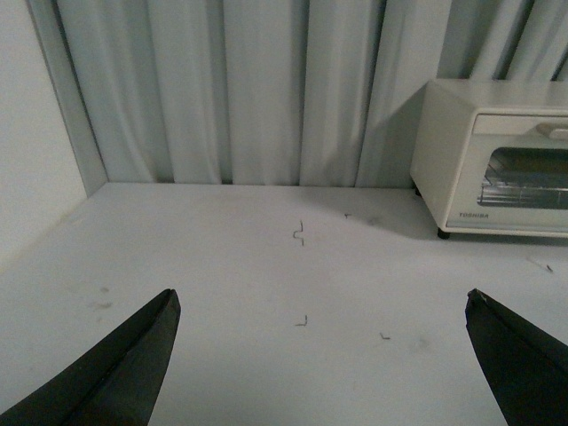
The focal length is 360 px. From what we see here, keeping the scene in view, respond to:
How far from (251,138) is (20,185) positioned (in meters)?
0.355

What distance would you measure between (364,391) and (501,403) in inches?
11.61

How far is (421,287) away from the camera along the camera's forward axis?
0.474 m

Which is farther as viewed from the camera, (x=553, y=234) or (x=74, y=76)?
(x=74, y=76)

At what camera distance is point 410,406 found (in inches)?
13.22

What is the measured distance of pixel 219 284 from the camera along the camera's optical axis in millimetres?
483

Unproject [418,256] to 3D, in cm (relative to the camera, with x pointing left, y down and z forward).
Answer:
(-20.2, 5.7, 53.0)

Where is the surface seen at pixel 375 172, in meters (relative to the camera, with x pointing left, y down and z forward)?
(-0.172, -0.085, 0.662)

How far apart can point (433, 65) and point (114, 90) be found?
0.521m

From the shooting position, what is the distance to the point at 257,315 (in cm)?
43.5

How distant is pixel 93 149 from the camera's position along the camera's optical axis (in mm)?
647

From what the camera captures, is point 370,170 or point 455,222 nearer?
point 455,222

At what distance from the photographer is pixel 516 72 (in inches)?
22.18

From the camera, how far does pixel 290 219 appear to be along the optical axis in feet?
2.003

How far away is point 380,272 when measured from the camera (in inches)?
19.82

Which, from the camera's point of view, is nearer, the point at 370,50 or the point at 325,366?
the point at 325,366

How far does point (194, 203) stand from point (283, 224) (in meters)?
0.174
